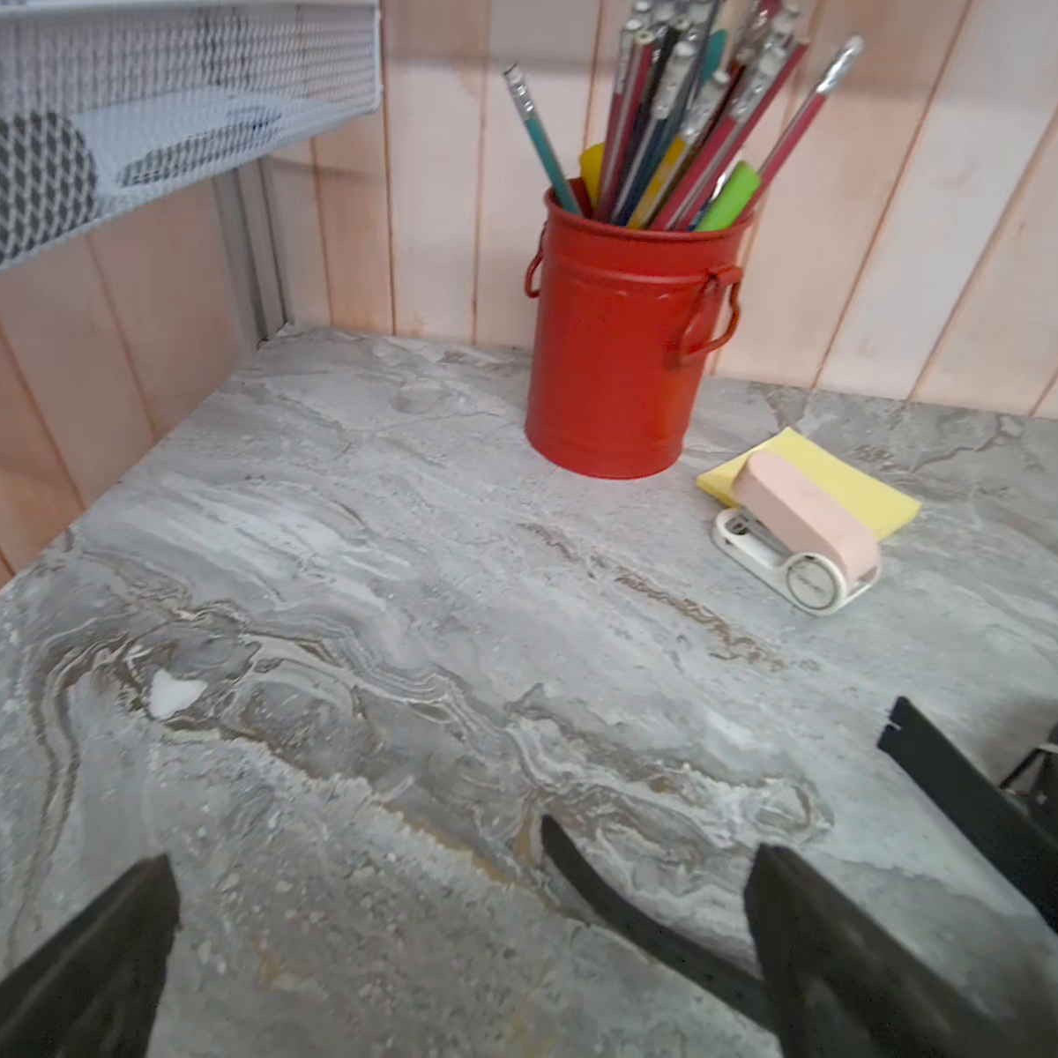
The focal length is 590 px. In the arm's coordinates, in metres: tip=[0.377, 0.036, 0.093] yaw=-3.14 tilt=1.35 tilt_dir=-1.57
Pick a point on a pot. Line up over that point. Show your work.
Pot: pixel (621, 365)
Going straight down, the gripper lands at: (458, 1028)
Offset right in the picture ≈ 0.072 m
Offset up in the picture ≈ 0.215 m
Picture right, in the arm's axes = (cos(yaw), sin(yaw)) = (cos(-3.14), sin(-3.14)) = (-1.000, -0.002)
Picture up, in the arm's axes = (-sin(yaw), cos(yaw)) = (0.002, -1.000)
Move = offset right · picture right + offset up · picture up = 0.072 · (-1.000, -0.002) + 0.215 · (0.002, -1.000) = (-0.072, -0.215) m
New position = tip + move = (0.377, 0.036) + (-0.072, -0.215) = (0.305, -0.179) m
Distance to move = √((-0.072)² + (-0.215)²) = 0.227 m
Lined up before the move (within 0.02 m)? 0.227 ≥ 0.02, so no
